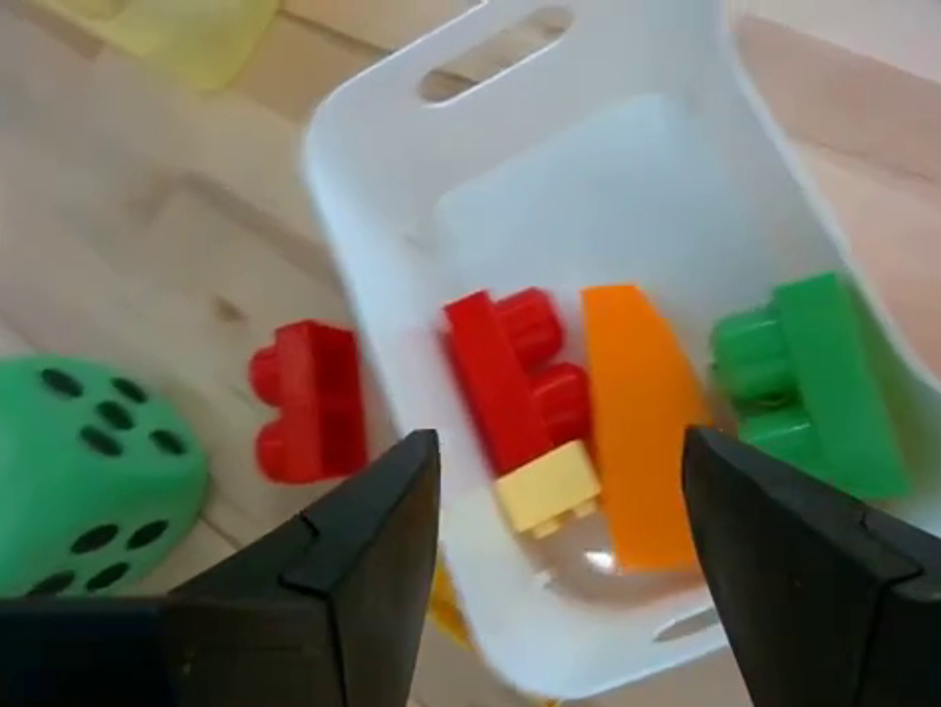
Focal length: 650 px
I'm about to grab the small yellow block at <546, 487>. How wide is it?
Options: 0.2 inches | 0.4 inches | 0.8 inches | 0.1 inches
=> 0.8 inches
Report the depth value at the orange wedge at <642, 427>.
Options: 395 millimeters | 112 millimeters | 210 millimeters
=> 210 millimeters
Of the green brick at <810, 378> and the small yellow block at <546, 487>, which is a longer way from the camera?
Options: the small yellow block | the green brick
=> the small yellow block
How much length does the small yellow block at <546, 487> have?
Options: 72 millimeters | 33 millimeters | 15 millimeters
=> 33 millimeters
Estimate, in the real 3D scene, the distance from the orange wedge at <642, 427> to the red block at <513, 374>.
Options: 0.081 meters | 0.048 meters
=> 0.048 meters
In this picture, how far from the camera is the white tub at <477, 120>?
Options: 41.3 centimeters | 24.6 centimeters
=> 24.6 centimeters
